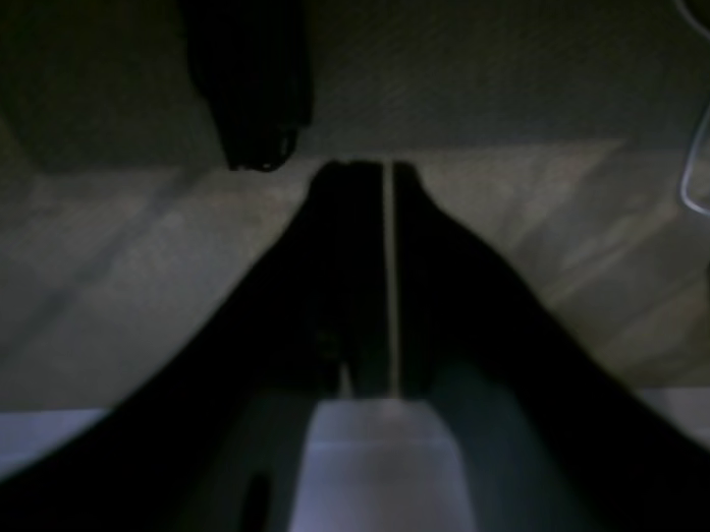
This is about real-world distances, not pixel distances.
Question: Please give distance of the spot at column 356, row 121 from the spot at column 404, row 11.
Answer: about 138 mm

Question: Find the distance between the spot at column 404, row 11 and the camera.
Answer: about 540 mm

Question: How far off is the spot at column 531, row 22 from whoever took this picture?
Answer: about 547 mm

